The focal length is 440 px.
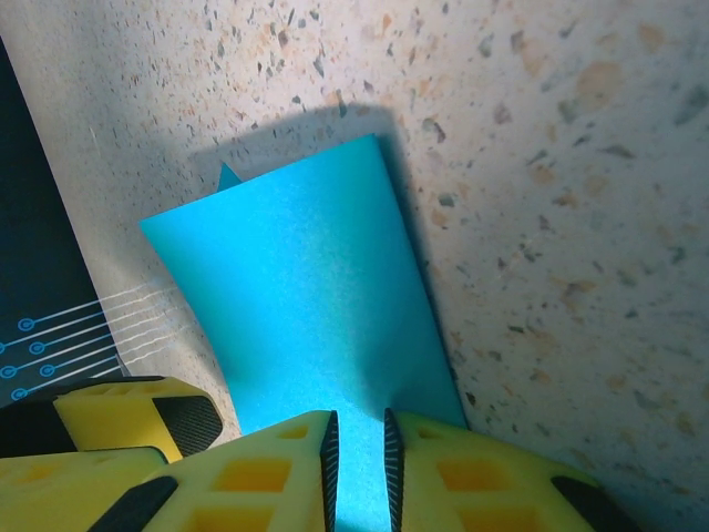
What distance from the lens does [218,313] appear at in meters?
0.125

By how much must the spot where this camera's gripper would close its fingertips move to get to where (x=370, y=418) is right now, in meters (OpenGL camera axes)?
(0.002, 0.002, -0.002)

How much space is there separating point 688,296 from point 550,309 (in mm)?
16

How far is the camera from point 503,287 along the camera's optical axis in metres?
0.064

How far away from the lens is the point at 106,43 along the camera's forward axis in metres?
0.178

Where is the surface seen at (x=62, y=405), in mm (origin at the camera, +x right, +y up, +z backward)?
(-110, -50, -161)

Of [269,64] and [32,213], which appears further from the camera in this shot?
[32,213]

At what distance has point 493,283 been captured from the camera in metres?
0.065

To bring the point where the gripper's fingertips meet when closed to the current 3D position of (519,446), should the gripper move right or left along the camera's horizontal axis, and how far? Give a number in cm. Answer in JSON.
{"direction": "right", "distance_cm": 2.6}

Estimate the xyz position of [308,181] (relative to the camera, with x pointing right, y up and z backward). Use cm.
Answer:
(-0.9, 1.6, -8.0)

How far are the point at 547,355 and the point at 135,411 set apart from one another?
15.2 centimetres

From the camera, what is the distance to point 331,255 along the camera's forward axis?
8.4 centimetres

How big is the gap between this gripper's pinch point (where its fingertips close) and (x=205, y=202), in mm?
66

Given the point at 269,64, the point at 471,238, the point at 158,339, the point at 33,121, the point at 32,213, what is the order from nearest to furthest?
the point at 471,238 → the point at 269,64 → the point at 158,339 → the point at 33,121 → the point at 32,213

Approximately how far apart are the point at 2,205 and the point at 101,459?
575mm

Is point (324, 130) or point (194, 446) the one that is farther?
point (194, 446)

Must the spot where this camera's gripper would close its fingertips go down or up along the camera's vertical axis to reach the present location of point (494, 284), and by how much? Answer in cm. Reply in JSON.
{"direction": "up", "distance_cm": 3.3}

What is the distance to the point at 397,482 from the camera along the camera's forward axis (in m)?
0.075

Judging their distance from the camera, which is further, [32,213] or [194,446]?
[32,213]

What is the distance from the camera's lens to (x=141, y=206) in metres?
0.223

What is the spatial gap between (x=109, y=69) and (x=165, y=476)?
7.44 inches

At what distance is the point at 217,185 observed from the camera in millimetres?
134

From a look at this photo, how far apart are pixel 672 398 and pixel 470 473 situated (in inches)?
1.23

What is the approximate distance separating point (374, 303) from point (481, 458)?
0.103 feet

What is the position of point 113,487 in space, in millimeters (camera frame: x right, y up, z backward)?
(-62, -55, -109)

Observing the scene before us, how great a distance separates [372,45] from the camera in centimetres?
6.8

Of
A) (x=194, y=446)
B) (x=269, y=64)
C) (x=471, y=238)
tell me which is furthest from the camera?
(x=194, y=446)
